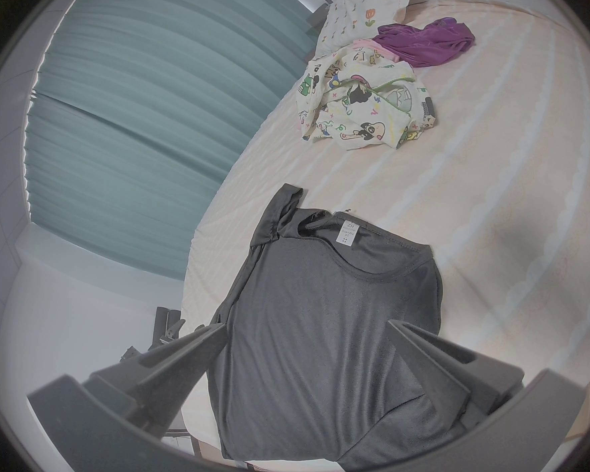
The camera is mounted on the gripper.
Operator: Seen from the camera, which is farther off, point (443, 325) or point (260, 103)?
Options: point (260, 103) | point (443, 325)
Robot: point (260, 103)
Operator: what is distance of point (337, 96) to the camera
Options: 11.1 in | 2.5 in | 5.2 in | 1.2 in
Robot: 11.1 in
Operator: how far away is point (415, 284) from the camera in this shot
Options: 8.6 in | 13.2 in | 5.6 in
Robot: 5.6 in
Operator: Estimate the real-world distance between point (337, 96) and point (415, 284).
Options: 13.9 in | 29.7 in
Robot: 13.9 in
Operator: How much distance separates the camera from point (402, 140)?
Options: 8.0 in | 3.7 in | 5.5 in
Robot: 8.0 in
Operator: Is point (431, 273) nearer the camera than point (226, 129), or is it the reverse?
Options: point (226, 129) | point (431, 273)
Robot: point (431, 273)
